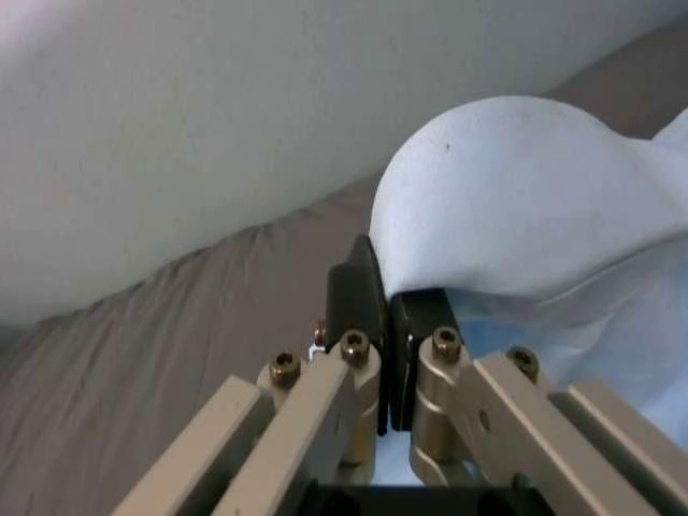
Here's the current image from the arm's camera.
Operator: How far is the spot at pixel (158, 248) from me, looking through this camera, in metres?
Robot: Approx. 0.670 m.
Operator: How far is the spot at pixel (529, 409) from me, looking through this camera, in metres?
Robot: Approx. 0.069 m.
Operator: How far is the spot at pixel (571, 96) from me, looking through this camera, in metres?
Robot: Approx. 0.449 m.
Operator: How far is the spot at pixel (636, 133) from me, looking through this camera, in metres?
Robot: Approx. 0.370 m.
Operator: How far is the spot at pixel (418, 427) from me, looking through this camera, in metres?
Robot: Approx. 0.102 m.
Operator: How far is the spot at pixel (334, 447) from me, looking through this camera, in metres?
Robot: Approx. 0.078 m.
